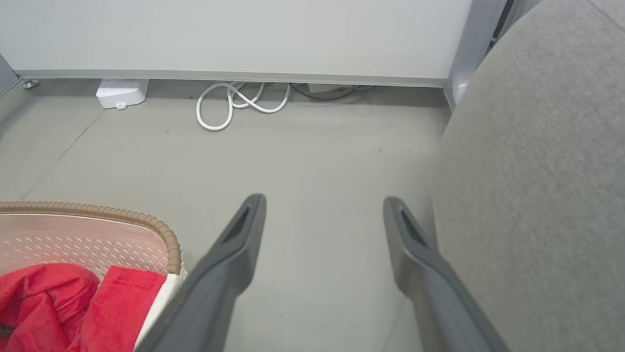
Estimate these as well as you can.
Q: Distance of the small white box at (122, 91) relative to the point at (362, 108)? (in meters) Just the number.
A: 0.521
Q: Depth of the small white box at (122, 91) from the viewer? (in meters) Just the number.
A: 0.665
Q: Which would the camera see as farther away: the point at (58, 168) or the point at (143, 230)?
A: point at (58, 168)
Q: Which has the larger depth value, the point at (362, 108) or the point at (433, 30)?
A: point at (362, 108)
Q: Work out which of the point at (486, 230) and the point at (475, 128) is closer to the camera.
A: point at (486, 230)
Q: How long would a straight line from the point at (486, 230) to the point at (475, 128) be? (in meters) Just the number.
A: 0.089
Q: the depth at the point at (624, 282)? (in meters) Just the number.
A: 0.099
